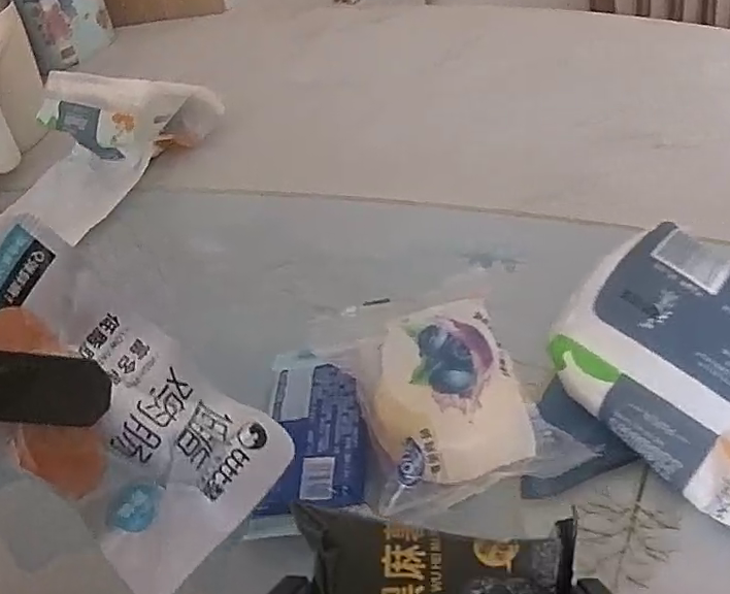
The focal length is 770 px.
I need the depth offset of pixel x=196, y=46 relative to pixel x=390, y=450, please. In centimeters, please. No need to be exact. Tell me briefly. 43 cm, approximately.
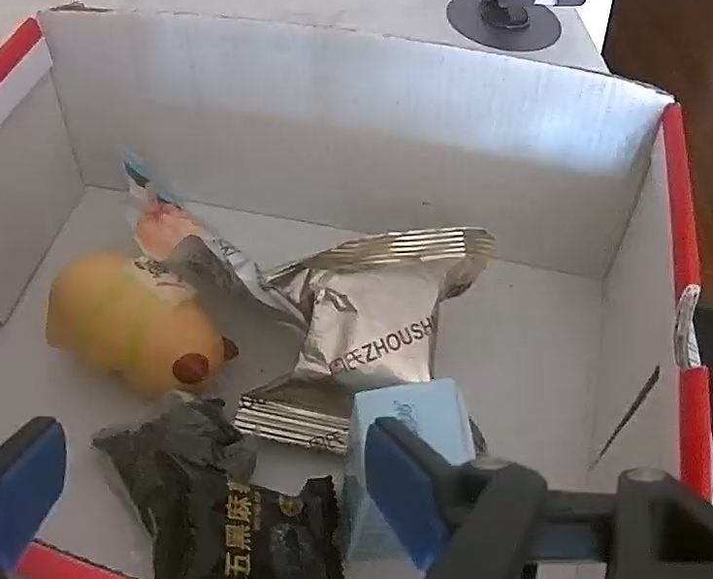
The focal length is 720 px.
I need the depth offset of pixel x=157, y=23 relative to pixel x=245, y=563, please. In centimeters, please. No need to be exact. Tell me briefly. 7 cm, approximately.
